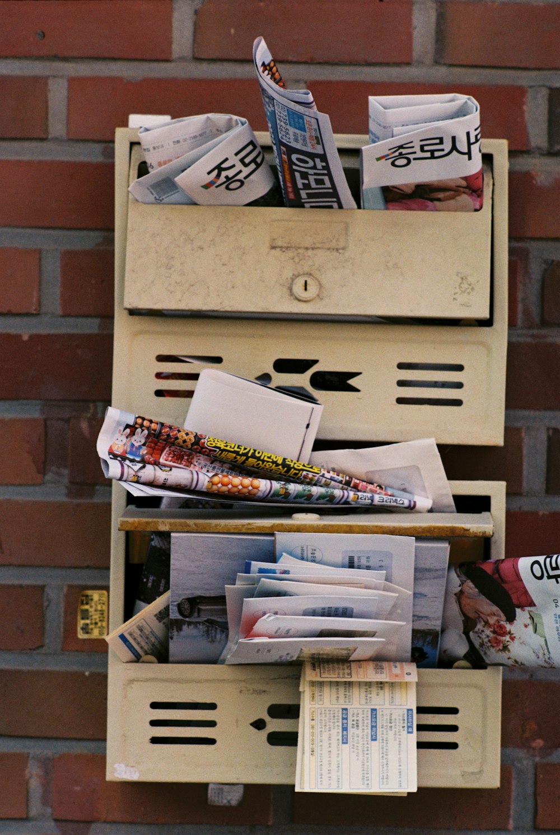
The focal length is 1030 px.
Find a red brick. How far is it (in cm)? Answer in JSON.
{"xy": [144, 797], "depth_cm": 91.2}
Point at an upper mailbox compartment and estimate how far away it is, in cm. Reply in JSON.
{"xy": [310, 257], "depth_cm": 81.9}
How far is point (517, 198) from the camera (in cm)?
90.4
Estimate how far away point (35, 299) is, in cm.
91.3
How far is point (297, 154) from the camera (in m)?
0.783
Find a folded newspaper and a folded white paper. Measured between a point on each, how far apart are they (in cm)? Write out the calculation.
Folded newspaper: pixel (225, 469), depth ≈ 80.7 cm
Folded white paper: pixel (396, 469), depth ≈ 82.5 cm
Difference in the image plane ≈ 13.6 cm
Depth difference = 82.5 - 80.7 = 1.8 cm
Distance = sqrt(difference in the image plane^2 + depth difference^2) = sqrt(13.6^2 + 1.8^2) = 13.7 cm
